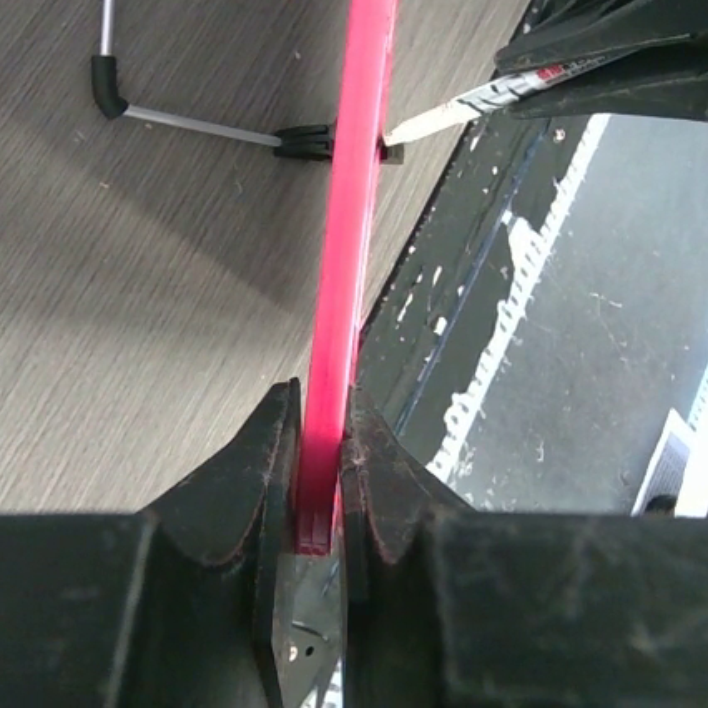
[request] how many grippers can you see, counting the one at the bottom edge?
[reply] There are two grippers in view.
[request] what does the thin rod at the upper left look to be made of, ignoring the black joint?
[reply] Silvery metal
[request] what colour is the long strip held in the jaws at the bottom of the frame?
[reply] It's a bright pinkish red.
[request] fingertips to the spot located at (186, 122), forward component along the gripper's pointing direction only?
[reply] 198 millimetres
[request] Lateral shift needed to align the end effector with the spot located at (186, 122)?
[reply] left by 61 millimetres
